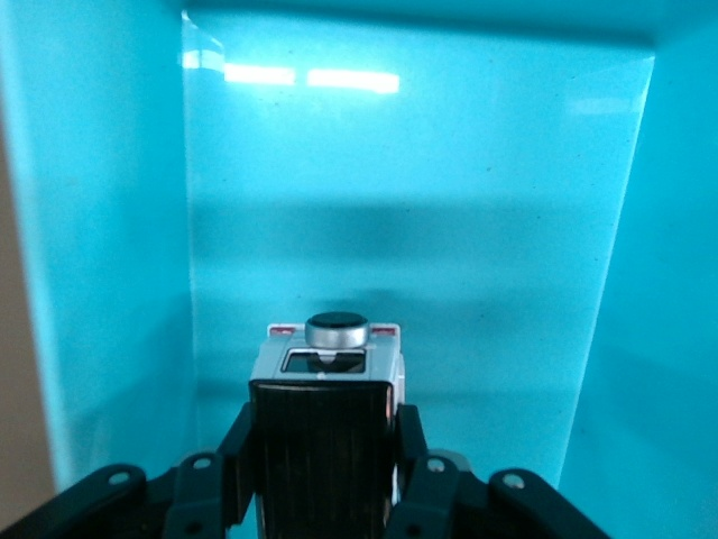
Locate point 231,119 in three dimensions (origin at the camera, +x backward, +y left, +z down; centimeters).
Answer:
(-20.0, 6.0, -7.0)

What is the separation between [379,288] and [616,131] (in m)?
0.140

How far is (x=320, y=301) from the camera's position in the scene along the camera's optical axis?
22.8cm

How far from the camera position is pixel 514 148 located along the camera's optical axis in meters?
0.212

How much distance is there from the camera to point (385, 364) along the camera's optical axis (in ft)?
0.466

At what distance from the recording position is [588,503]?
23.8cm

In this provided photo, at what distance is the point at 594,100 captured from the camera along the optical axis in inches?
8.16

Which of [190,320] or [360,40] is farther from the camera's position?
[190,320]

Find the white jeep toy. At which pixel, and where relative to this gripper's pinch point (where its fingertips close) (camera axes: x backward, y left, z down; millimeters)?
(327, 386), offset (31, 0, -24)

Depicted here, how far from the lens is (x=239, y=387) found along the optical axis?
0.238m

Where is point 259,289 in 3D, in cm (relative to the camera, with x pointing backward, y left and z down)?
(-22.4, 5.3, 0.9)

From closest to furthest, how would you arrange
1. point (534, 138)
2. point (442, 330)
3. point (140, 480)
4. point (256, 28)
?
1. point (140, 480)
2. point (256, 28)
3. point (534, 138)
4. point (442, 330)

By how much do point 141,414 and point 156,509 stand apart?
8.2 cm

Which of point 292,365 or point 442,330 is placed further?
point 442,330

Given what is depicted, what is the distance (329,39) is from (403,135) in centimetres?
5.4

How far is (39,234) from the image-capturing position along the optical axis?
0.116m

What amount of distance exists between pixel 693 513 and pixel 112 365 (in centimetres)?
23.4

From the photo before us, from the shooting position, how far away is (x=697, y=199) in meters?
0.178
